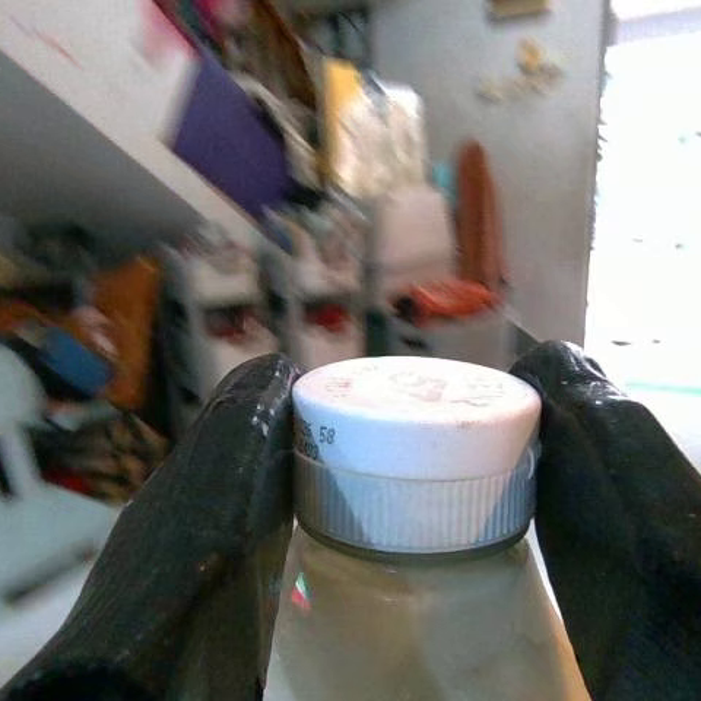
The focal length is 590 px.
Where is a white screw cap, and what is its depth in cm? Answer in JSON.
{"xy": [415, 425], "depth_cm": 7.3}
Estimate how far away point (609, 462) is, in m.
0.066
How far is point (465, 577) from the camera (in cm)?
7.6
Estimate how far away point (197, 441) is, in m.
0.072
